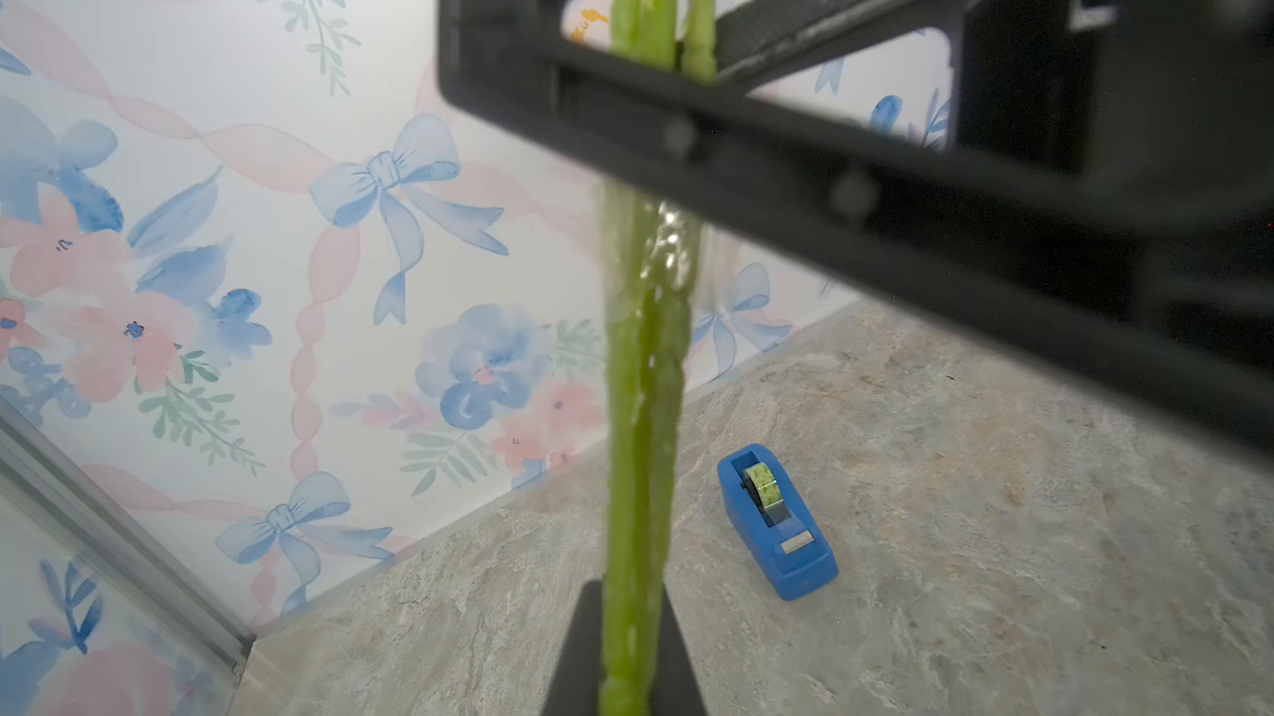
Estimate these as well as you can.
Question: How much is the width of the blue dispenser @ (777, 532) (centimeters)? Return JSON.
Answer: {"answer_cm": 6.0}

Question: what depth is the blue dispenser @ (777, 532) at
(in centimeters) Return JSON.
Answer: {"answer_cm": 42.5}

